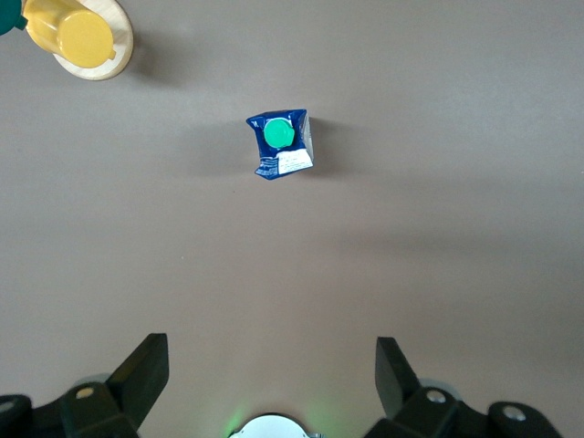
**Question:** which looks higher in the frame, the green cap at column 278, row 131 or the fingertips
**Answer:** The green cap at column 278, row 131.

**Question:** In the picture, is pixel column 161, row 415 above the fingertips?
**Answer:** No.

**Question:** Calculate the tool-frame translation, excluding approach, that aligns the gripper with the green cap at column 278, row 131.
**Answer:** Left: 0.8cm; up: 14.1cm.

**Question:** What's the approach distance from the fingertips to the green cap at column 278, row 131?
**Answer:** Approx. 23.3cm.

